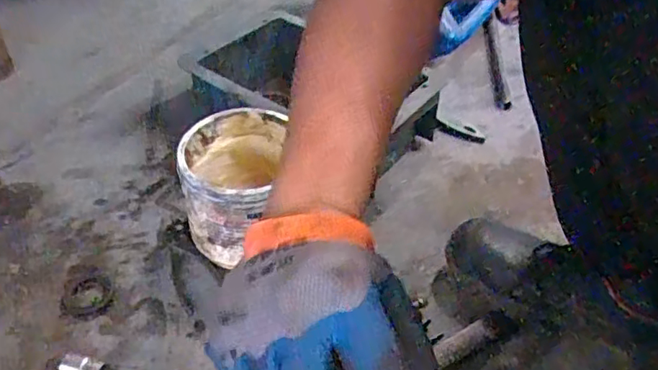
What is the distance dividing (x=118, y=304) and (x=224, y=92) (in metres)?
0.309

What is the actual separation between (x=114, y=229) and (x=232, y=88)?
248mm

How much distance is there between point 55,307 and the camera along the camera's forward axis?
0.641 meters

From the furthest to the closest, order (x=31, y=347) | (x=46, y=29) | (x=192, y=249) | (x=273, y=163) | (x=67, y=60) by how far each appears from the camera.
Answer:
(x=67, y=60) → (x=46, y=29) → (x=273, y=163) → (x=192, y=249) → (x=31, y=347)

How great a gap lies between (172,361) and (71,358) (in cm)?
10.5

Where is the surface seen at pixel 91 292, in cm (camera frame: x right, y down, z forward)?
(-27.4, 12.4, 65.4)

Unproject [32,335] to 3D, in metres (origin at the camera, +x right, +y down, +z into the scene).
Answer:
(-0.327, 0.165, 0.623)

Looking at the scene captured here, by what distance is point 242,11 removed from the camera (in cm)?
121.7

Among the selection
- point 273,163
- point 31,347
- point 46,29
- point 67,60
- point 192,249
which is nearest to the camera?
point 31,347

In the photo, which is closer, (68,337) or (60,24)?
(68,337)

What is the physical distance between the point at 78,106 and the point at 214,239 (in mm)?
437

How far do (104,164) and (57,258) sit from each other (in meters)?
0.184

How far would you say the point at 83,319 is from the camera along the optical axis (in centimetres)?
63.3

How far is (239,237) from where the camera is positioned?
0.636 metres

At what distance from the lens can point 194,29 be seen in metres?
1.151

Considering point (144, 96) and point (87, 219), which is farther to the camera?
point (144, 96)

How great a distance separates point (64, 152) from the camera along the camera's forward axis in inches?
32.54

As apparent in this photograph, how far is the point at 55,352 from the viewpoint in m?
0.605

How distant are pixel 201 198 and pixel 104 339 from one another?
188 mm

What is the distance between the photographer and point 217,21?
3.972 ft

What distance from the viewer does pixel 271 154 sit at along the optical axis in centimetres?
77.0

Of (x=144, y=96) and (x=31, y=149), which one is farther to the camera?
(x=144, y=96)

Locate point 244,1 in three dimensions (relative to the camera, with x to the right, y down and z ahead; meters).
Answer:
(-0.176, -0.383, 1.178)
